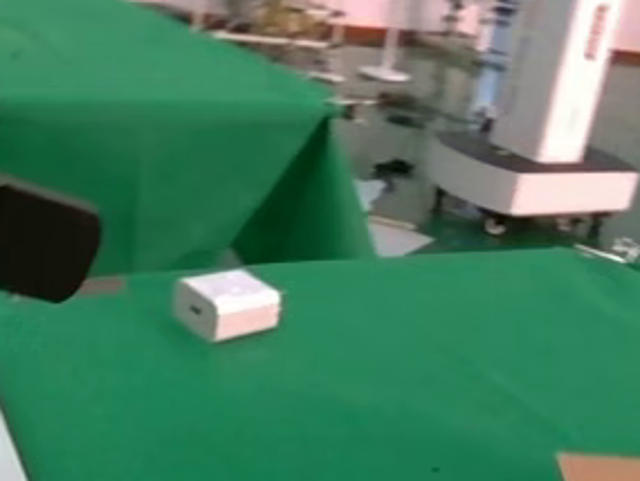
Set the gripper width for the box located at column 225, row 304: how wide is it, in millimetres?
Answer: Approximately 67 mm.
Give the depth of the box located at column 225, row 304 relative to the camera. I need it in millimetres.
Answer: It's roughly 554 mm from the lens.
